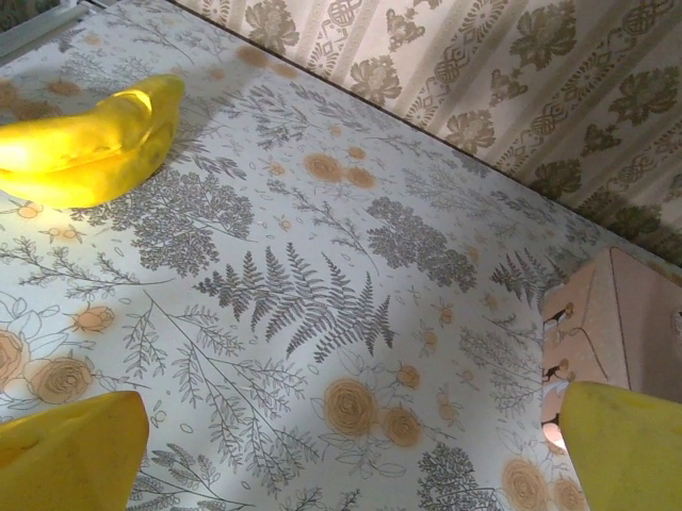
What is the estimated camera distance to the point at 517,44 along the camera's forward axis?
18.14 inches

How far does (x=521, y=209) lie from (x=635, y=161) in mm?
161

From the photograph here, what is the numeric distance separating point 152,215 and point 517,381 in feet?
1.090

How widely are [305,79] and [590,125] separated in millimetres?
357

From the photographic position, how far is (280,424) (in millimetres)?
264

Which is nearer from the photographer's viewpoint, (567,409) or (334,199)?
(567,409)

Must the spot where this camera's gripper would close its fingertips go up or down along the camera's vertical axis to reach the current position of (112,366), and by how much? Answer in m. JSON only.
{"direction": "down", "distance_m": 0.031}

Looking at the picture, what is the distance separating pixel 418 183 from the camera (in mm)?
474

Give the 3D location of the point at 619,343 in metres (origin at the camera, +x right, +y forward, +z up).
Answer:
(0.209, 0.312, -0.066)

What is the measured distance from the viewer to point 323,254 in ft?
1.173

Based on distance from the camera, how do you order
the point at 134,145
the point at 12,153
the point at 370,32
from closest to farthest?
the point at 12,153 → the point at 134,145 → the point at 370,32

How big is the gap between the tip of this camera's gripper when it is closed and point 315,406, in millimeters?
199

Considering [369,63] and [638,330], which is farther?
[369,63]

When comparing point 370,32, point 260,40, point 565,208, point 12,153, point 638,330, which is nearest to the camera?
point 12,153

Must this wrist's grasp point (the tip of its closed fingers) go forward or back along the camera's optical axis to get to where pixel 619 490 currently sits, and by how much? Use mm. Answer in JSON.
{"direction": "back", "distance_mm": 19}

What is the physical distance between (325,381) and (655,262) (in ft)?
1.849

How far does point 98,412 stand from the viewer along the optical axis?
0.079 meters

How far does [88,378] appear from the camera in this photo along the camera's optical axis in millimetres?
236

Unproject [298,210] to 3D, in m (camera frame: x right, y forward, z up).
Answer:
(-0.041, 0.377, 0.042)

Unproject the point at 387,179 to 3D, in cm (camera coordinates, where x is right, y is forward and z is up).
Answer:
(4.7, 45.5, 8.4)

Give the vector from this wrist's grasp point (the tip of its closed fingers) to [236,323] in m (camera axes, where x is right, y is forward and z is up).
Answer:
(-0.078, 0.198, -0.013)

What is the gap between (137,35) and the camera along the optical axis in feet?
1.410

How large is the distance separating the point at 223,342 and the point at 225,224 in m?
0.102

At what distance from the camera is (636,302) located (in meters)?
0.350

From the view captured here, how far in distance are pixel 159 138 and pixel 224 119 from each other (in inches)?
3.95

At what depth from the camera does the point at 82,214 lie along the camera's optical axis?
0.292 meters

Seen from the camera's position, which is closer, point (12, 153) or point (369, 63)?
point (12, 153)
